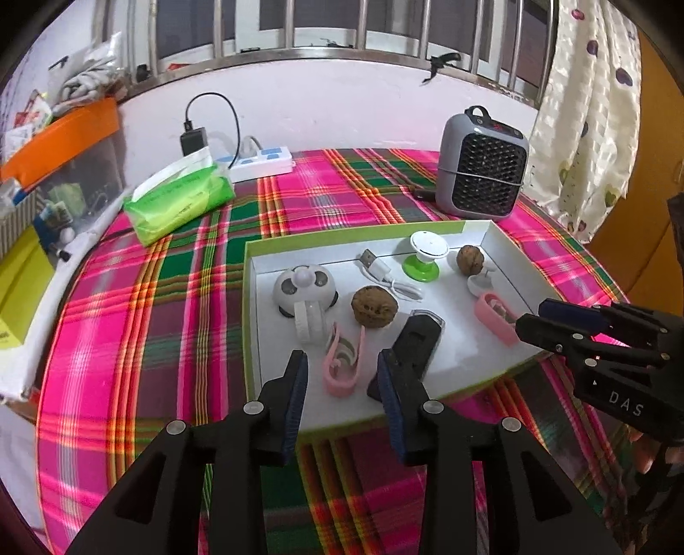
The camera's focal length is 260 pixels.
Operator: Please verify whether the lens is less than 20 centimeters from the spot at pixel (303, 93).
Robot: No
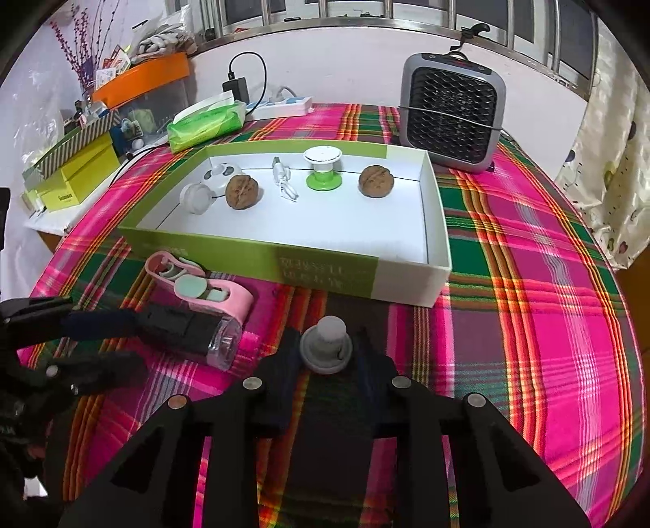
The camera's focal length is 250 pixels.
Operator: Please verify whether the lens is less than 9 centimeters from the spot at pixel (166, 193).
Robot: No
